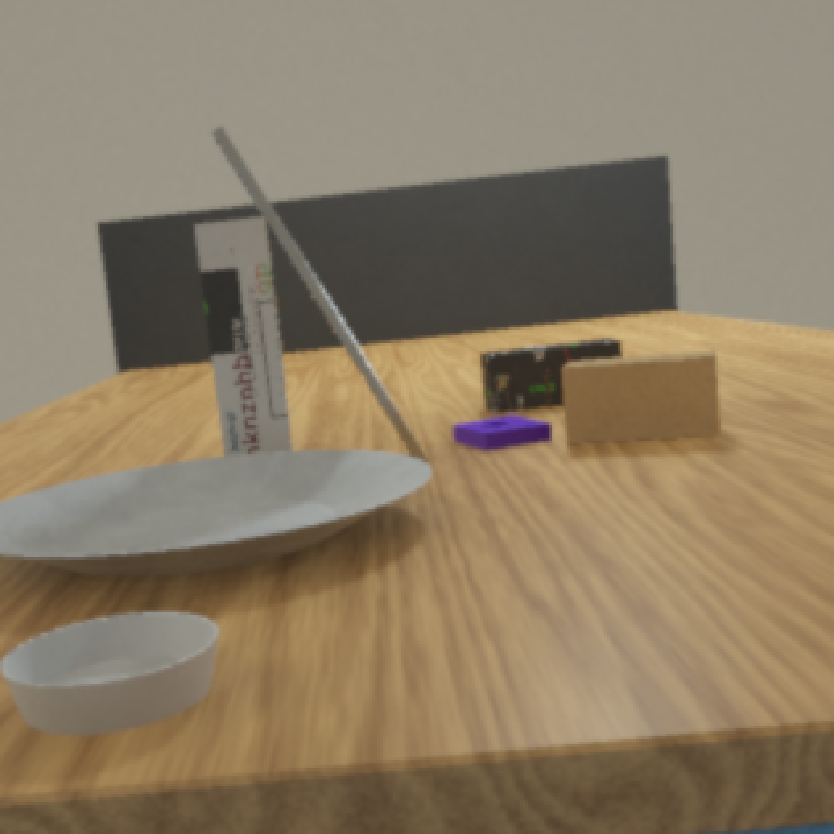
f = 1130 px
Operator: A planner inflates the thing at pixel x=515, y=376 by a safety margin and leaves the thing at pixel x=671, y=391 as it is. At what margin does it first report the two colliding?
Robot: 16.2 centimeters
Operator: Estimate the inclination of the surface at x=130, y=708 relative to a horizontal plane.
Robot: 74°
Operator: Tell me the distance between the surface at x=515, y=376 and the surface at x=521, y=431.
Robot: 18.3 centimeters
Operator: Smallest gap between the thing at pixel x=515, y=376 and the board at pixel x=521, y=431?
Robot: 11.3 centimeters
